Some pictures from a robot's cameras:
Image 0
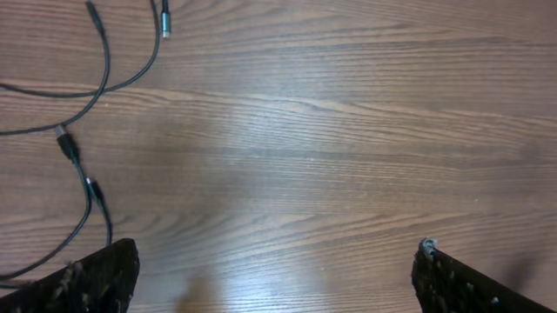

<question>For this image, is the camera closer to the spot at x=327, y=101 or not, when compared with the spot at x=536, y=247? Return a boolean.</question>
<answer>True</answer>
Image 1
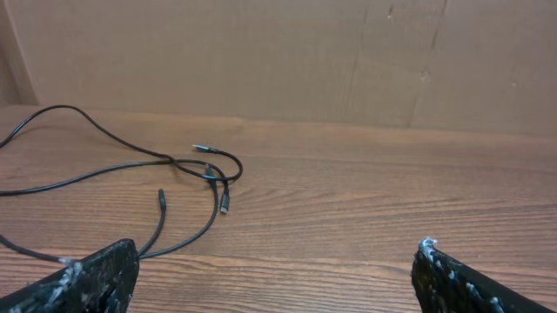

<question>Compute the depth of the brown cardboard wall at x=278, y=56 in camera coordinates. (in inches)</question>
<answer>22.1 inches.</answer>
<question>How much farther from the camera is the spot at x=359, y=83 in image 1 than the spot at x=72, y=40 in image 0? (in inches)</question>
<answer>10.0 inches.</answer>
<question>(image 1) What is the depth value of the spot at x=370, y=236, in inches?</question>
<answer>13.2 inches.</answer>
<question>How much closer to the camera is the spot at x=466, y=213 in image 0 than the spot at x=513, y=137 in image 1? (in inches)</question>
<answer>6.4 inches.</answer>
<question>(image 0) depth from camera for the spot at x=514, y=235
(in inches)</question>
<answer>18.7 inches.</answer>
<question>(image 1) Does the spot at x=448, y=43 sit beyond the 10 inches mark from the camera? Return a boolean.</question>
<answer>True</answer>
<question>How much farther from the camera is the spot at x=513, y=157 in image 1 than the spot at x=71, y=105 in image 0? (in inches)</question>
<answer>7.7 inches.</answer>
